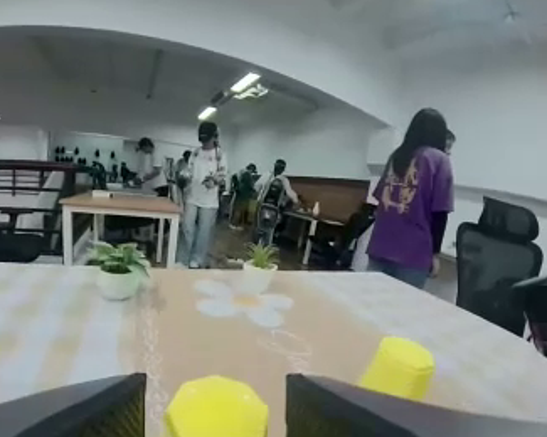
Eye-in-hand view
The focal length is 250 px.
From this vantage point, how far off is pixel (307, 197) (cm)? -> 492
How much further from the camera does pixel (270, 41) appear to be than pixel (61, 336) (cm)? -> 213
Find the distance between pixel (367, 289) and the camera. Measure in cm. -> 60
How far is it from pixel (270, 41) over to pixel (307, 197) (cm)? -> 299
